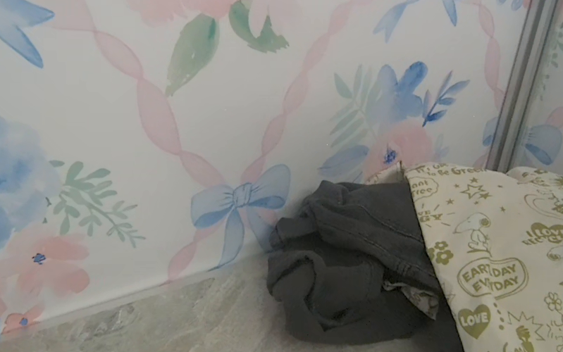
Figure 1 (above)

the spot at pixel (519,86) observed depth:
79.9 centimeters.
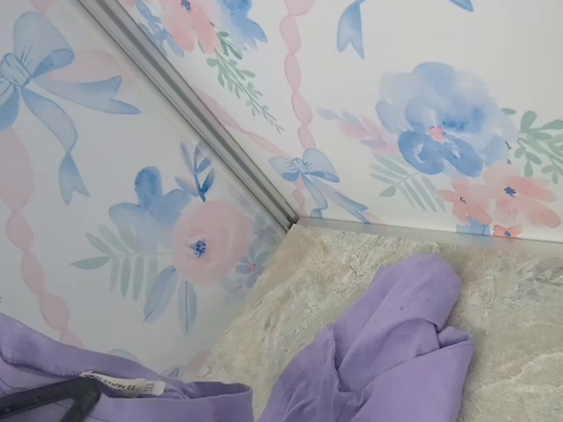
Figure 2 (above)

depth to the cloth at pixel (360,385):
47.1 centimeters.
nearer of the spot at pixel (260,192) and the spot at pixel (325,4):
The spot at pixel (325,4).
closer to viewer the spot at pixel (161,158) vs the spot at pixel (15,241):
The spot at pixel (15,241).
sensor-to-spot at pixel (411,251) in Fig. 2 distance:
59.1 centimeters.
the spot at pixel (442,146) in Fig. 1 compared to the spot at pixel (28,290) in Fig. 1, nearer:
The spot at pixel (28,290) in Fig. 1.
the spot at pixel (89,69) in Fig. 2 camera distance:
69.4 centimeters.
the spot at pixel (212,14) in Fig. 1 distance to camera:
48.6 centimeters.
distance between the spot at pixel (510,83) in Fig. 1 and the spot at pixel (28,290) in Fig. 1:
76.6 centimeters.
